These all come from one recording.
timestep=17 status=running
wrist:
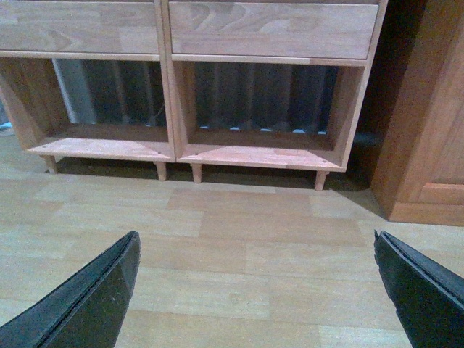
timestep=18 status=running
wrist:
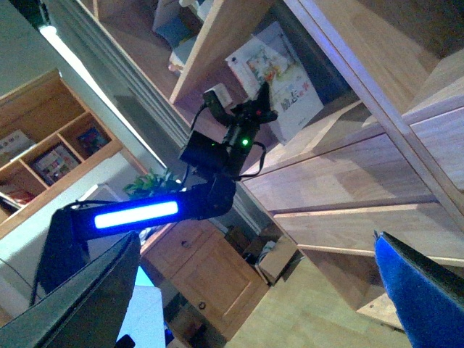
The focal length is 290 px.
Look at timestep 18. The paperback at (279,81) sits 69.5cm from the camera.
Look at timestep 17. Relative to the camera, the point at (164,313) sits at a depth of 65.7cm.
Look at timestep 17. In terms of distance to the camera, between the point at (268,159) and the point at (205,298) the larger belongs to the point at (268,159).
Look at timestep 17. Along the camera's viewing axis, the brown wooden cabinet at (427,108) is 74.3cm out.
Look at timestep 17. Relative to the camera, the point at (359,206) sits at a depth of 99.1cm.
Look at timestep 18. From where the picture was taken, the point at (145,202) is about 45.4cm away.
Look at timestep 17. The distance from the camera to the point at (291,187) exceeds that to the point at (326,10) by 34.4cm.
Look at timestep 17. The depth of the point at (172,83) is 88.5cm.
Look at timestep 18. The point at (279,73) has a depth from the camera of 69.0cm.
